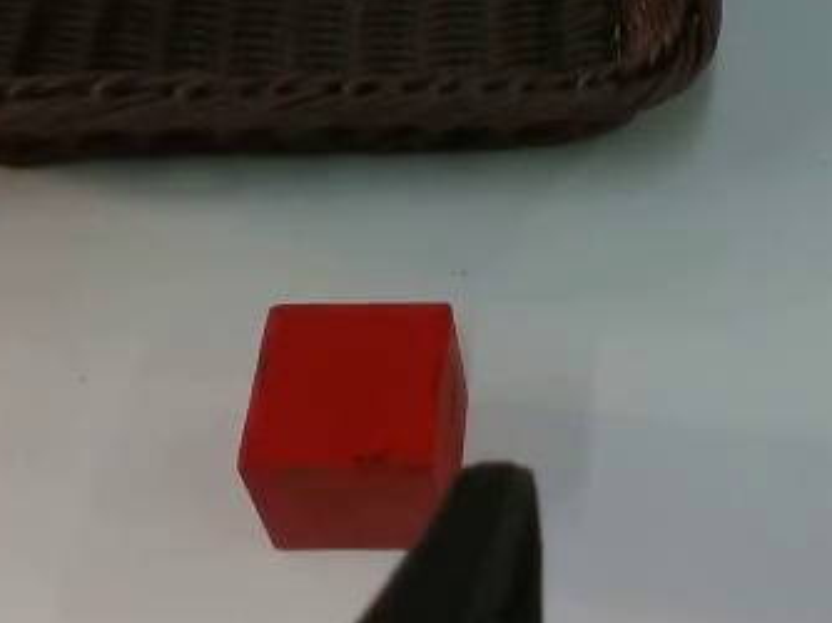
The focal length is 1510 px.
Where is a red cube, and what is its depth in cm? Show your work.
Location: (349, 459)
Endpoints: (352, 305), (352, 546)
Span in pixels = 546 - 305 = 241 px
Actual span ≈ 6.5 cm
Distance = focal length · actual span / span in pixels = 1510 · 6.5 / 241 = 40.7 cm
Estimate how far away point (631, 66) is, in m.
0.43
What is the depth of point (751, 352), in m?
0.44
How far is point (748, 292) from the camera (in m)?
0.46
